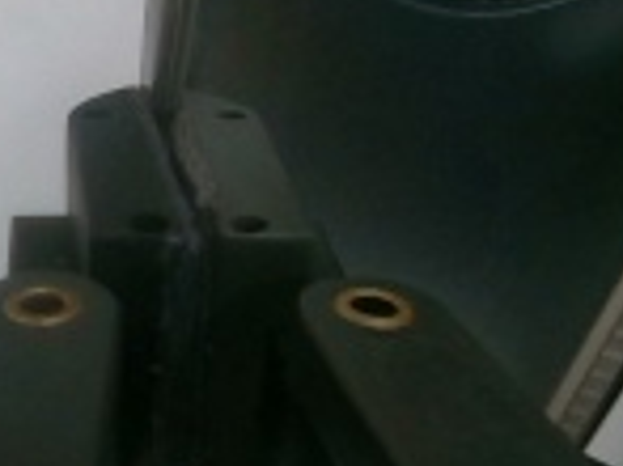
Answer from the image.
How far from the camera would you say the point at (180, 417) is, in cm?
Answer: 9.1 cm.
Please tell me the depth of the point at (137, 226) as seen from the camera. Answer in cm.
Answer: 9.0 cm.
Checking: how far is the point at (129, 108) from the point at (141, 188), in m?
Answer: 0.022 m.
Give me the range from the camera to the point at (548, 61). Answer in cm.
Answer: 13.4 cm.
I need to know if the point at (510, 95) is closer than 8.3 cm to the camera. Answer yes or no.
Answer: No.
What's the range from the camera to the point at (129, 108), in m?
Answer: 0.114 m.
